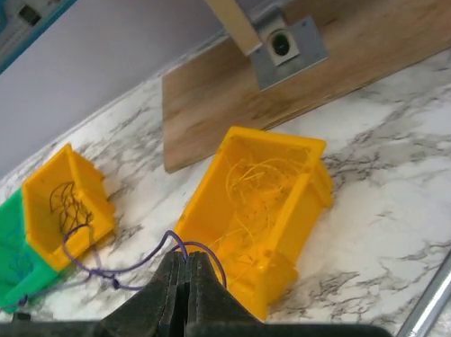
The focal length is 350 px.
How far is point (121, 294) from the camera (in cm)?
50.0
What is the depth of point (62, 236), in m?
0.610
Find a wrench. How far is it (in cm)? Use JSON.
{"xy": [421, 320], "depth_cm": 29.9}
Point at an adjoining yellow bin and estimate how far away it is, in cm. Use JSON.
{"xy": [261, 195], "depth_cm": 43.2}
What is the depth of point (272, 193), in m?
0.422
